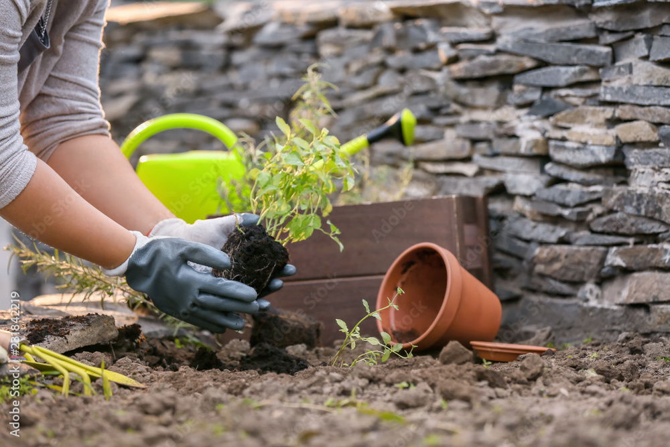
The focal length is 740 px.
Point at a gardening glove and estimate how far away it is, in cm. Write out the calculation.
Pixel: (187, 282)
Opposite edges: (130, 254), (254, 313)
Apparent span = sqrt((254 - 130)^2 + (313 - 254)^2) = 137 px
Real span: about 17.8 cm
Distance from the camera = focal length * real span / apparent span = 740 * 17.8 / 137 = 96.1 cm
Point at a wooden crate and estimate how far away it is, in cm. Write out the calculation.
Pixel: (376, 252)
Opposite edges: (272, 300), (485, 208)
Apparent span = sqrt((485 - 272)^2 + (300 - 208)^2) = 232 px
Real span: about 39.8 cm
Distance from the camera = focal length * real span / apparent span = 740 * 39.8 / 232 = 126.9 cm
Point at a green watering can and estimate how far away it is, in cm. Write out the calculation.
Pixel: (210, 167)
Opposite edges: (137, 175), (413, 131)
Apparent span = sqrt((413 - 137)^2 + (175 - 131)^2) = 279 px
Real span: about 51.0 cm
Distance from the camera = focal length * real span / apparent span = 740 * 51.0 / 279 = 135.3 cm
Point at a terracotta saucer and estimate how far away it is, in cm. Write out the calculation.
Pixel: (505, 350)
Opposite edges: (474, 350), (555, 350)
Apparent span = 555 - 474 = 81 px
Real span: about 11.6 cm
Distance from the camera = focal length * real span / apparent span = 740 * 11.6 / 81 = 106.0 cm
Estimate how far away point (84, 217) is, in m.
0.930
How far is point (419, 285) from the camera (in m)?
1.198
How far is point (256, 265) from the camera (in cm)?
98.8
